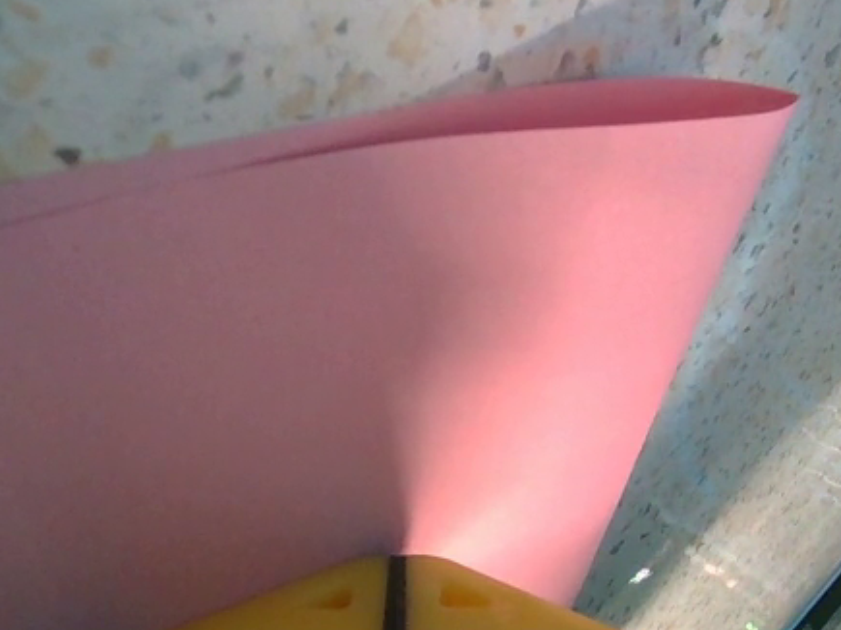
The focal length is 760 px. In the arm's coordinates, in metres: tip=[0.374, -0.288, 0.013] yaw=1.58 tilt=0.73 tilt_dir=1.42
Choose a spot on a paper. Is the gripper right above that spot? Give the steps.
Paper: pixel (80, 410)
Going straight down, the gripper lands at: (385, 587)
Offset right in the image ≈ -0.029 m
Offset up in the image ≈ 0.045 m
Image right, in the arm's axes = (cos(yaw), sin(yaw)) = (cos(1.58), sin(1.58)) = (-0.009, 1.000)
Image up, in the arm's axes = (-sin(yaw), cos(yaw)) = (-1.000, -0.009)
Move = offset right × image right + offset up × image up = -0.029 × (-0.009, 1.000) + 0.045 × (-1.000, -0.009) = (-0.045, -0.029) m
New position = tip + move = (0.374, -0.288) + (-0.045, -0.029) = (0.329, -0.317) m
Length of the move = √((-0.045)² + (-0.029)²) = 0.054 m
Lined up (within 0.02 m)? 0.054 ≥ 0.02, so no
